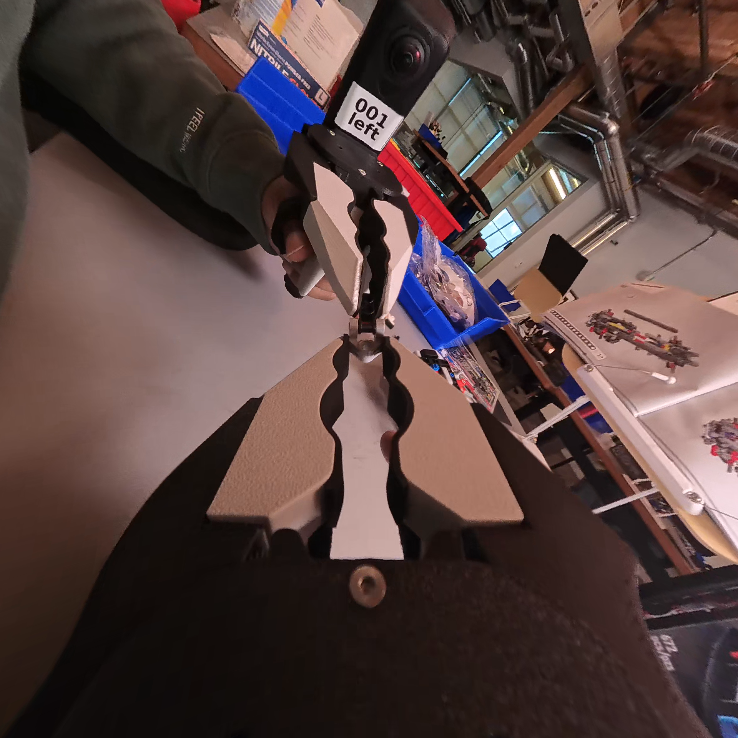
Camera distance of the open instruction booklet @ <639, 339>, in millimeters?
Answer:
469 mm
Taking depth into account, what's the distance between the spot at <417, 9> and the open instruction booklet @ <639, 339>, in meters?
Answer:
0.512 m
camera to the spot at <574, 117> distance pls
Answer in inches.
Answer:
145.5 in
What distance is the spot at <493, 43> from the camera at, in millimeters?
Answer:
4811 mm
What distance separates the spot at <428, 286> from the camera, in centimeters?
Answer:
58.1 cm
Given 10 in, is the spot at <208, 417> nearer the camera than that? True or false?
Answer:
true
